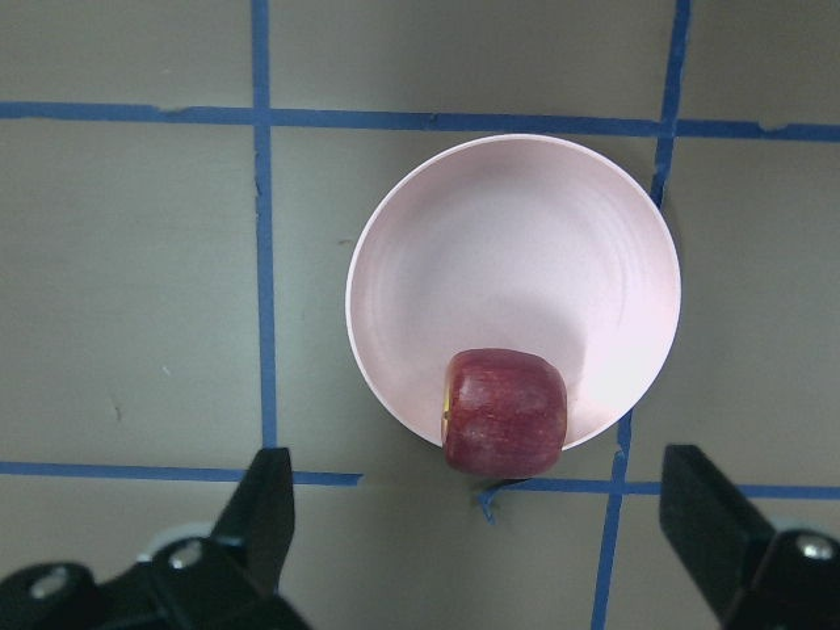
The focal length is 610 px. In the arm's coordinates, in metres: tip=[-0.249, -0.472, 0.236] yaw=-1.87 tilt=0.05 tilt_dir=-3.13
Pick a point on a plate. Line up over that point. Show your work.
Plate: pixel (524, 264)
Going straight down, the gripper lands at: (452, 282)
Offset right in the image ≈ 0.045 m
Offset up in the image ≈ 0.011 m
Image right, in the arm's axes = (cos(yaw), sin(yaw)) = (cos(-1.87), sin(-1.87)) = (-0.295, -0.956)
Image up, in the arm's axes = (-sin(yaw), cos(yaw)) = (0.956, -0.295)
Move = offset right × image right + offset up × image up = 0.045 × (-0.295, -0.956) + 0.011 × (0.956, -0.295) = (-0.003, -0.046) m
New position = tip + move = (-0.249, -0.472) + (-0.003, -0.046) = (-0.252, -0.518) m
Length of the move = √((-0.003)² + (-0.046)²) = 0.046 m
Lined up before the move (within 0.02 m)? 0.046 ≥ 0.02, so no
